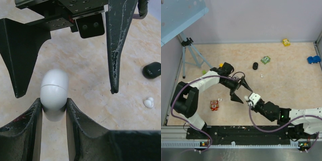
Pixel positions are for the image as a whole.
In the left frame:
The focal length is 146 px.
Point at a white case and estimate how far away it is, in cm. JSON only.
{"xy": [54, 87], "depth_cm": 11.8}
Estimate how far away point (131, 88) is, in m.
0.352
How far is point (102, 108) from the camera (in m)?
0.307
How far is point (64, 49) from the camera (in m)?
0.358
